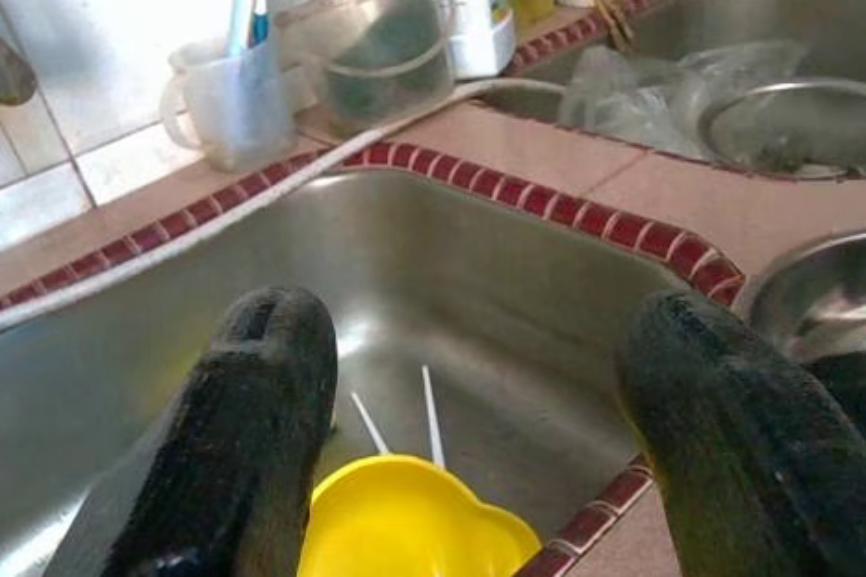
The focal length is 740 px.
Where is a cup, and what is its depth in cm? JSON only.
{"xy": [229, 93], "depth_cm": 48.0}
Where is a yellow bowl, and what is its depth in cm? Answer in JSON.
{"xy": [407, 553], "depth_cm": 36.9}
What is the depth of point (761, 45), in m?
0.730
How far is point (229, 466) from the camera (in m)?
0.063
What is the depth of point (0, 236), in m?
0.470
